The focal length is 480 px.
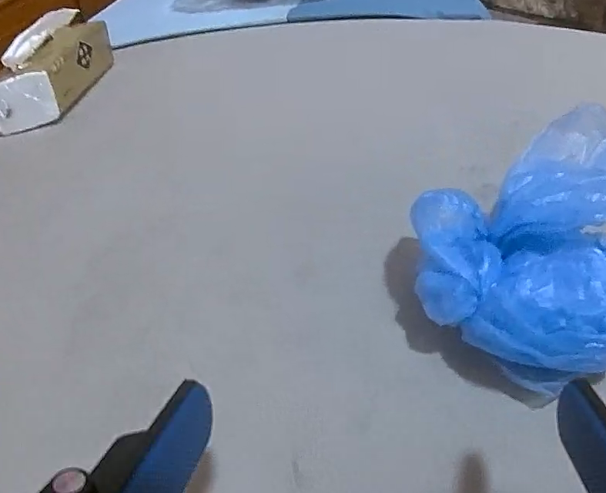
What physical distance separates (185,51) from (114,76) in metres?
0.077

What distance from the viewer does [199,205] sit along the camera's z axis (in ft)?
0.871

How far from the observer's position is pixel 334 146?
0.938ft

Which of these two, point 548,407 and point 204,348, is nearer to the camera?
point 548,407

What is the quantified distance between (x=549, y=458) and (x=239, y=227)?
18.2 centimetres

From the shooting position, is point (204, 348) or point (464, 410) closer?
point (464, 410)

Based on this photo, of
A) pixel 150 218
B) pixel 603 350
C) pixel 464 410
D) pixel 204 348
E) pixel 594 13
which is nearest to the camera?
pixel 603 350

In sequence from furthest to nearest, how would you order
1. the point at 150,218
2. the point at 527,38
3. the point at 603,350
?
the point at 527,38 > the point at 150,218 > the point at 603,350

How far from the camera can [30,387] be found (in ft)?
0.638

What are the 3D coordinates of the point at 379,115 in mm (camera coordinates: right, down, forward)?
(49, -88, 307)

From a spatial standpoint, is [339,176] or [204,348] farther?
[339,176]

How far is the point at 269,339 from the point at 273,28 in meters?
0.374

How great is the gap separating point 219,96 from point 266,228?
0.166 metres

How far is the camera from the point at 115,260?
0.245 metres

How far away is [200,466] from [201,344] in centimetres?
5.5

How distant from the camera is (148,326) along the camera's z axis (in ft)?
0.690

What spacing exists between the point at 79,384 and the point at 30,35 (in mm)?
342

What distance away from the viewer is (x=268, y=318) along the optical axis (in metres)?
0.203

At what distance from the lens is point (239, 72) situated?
1.267ft

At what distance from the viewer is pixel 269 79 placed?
366mm

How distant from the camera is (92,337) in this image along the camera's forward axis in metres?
0.210

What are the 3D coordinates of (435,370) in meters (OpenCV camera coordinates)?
(0.050, 0.048, 0.173)

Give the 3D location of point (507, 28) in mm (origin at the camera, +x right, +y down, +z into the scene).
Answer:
(196, -223, 407)
